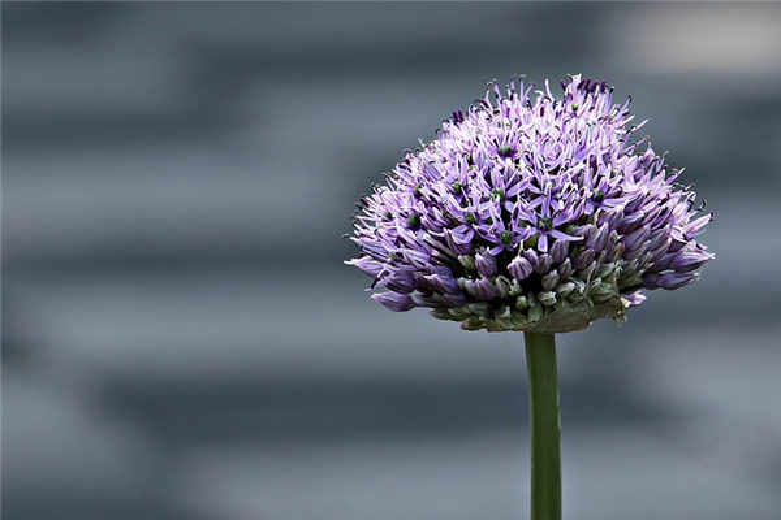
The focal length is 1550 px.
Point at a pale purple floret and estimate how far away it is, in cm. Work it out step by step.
Pixel: (530, 213)
Edge pixels: (350, 237), (691, 190)
Size in the image = sqrt((691 - 350)^2 + (237 - 190)^2) = 344 px
Actual size: about 8.0 cm
Depth = focal length * actual size / size in the image = 1550 * 8.0 / 344 = 36.0 cm
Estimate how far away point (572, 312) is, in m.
0.355
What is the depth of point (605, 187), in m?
0.356
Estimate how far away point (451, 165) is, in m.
0.365
